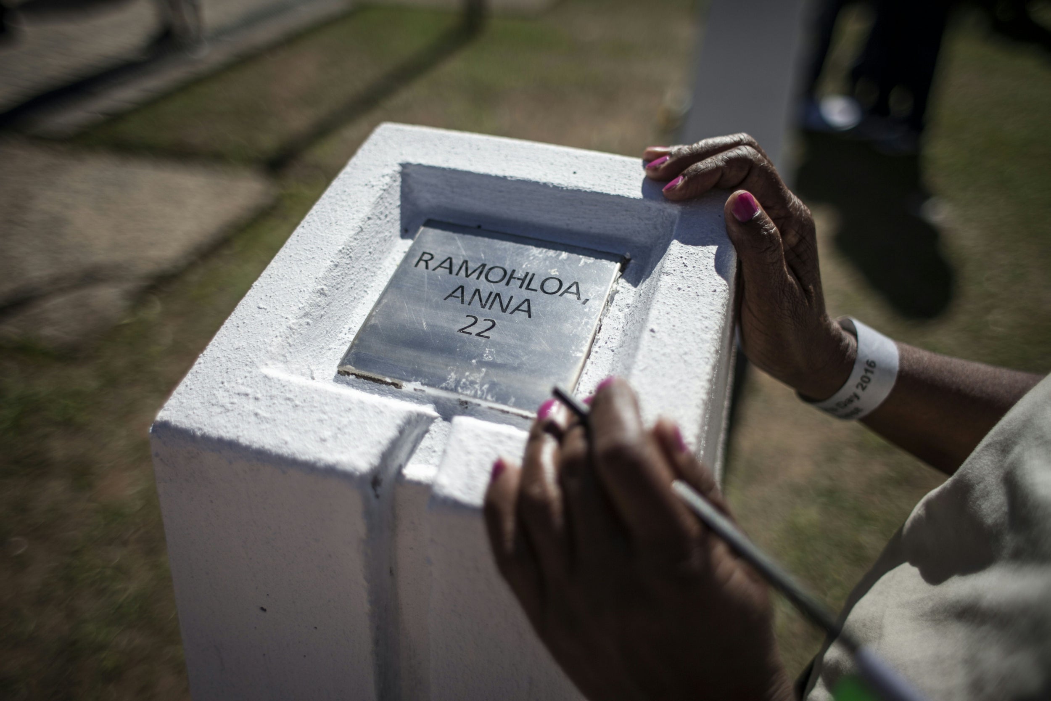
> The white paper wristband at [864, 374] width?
Around 1.0 inches.
